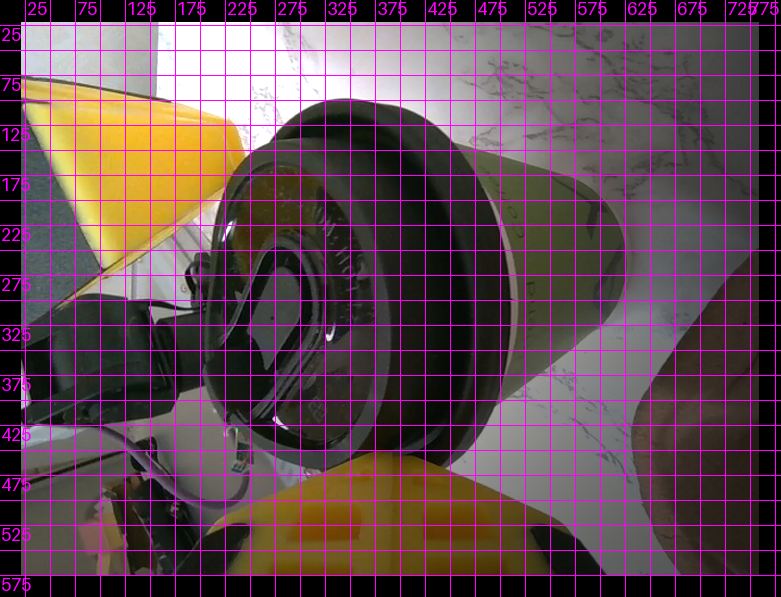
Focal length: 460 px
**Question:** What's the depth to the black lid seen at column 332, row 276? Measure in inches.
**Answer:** About 3.6 inches

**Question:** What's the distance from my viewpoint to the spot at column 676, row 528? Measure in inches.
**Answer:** About 4.3 inches

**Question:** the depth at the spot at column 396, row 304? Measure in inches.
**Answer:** About 2.9 inches

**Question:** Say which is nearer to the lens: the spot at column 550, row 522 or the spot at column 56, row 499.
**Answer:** The spot at column 550, row 522

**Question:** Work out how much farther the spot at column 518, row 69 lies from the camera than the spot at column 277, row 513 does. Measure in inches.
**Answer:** About 4.4 inches

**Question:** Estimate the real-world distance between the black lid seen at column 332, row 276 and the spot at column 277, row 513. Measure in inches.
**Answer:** About 1.8 inches

